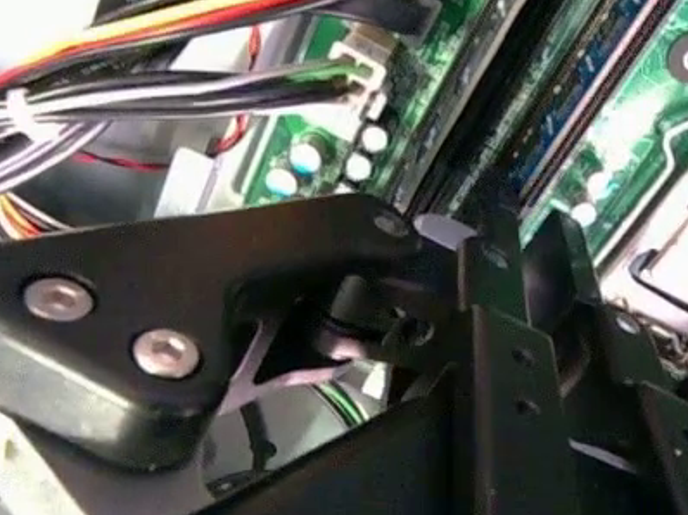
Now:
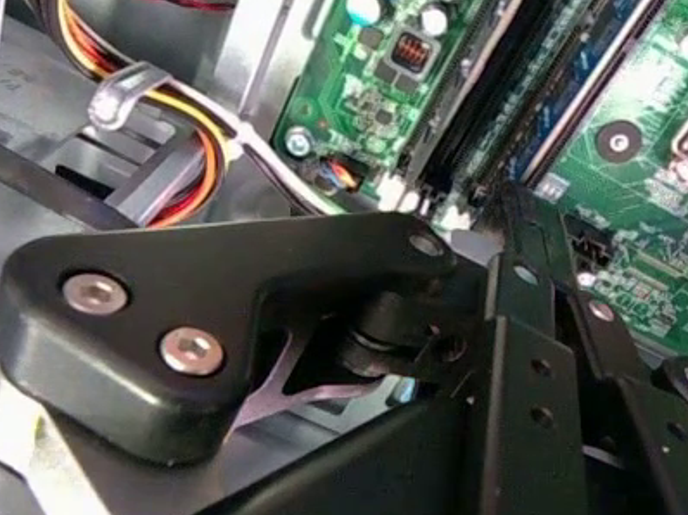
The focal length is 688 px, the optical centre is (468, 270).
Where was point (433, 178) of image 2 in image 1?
hidden
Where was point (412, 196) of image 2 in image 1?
hidden
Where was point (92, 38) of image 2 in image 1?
[29, 214]
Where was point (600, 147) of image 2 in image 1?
hidden
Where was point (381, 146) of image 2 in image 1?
hidden
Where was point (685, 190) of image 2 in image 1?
hidden
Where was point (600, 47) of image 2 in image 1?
hidden
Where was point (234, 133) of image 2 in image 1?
hidden
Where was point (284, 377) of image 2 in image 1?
on the gripper
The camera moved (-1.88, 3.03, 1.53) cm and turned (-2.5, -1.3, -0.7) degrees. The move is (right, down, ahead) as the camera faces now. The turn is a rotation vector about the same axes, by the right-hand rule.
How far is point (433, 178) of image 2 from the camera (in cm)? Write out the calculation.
Same point in image 1: hidden, so can't triangulate
Depth by eye ≈ 17.6 cm
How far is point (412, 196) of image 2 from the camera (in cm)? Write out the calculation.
Same point in image 1: hidden, so can't triangulate
Depth by eye ≈ 17.6 cm
